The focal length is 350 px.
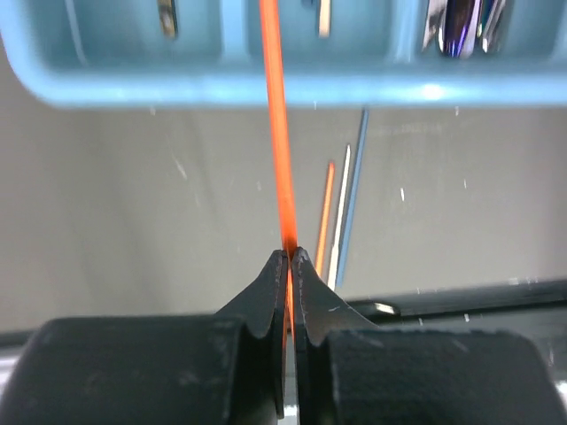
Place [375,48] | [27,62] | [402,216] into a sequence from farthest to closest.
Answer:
[402,216] > [375,48] > [27,62]

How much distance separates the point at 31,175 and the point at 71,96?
163mm

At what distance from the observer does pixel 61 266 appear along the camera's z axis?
376 millimetres

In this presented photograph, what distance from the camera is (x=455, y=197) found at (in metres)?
0.346

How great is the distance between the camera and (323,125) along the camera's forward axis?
12.56 inches

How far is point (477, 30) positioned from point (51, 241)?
45.0 centimetres

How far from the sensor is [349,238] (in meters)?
0.363

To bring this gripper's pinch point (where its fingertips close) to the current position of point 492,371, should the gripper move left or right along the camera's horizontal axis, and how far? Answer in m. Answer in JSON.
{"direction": "right", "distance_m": 0.017}

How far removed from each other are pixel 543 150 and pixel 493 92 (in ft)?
0.487

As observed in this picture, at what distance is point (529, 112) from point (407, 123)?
4.42 inches

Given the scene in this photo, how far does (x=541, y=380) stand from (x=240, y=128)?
311 millimetres

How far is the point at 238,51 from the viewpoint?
0.247 meters

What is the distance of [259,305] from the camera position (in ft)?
0.284

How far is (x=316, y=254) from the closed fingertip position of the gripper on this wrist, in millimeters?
223

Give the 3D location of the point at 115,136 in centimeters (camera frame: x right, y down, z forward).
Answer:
(-16.2, -7.2, 32.2)

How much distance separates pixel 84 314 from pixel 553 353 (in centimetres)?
56.1

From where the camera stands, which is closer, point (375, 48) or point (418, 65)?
point (418, 65)

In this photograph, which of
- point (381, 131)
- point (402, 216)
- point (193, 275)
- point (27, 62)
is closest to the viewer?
point (27, 62)

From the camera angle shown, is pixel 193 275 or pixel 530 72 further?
pixel 193 275

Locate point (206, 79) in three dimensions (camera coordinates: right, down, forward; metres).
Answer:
(-0.053, -0.087, 0.225)

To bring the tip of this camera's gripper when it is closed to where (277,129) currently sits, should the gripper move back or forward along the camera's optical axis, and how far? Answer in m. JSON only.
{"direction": "back", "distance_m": 0.030}

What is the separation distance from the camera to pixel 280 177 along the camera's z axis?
130 mm

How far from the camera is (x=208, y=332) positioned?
33 mm

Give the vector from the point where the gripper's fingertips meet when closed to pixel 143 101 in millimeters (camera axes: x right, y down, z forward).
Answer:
(-97, -93, 78)

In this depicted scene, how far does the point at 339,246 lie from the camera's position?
0.366 metres

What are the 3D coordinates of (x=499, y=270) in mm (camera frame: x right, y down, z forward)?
(233, 63, 378)

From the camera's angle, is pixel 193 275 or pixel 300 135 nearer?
pixel 300 135
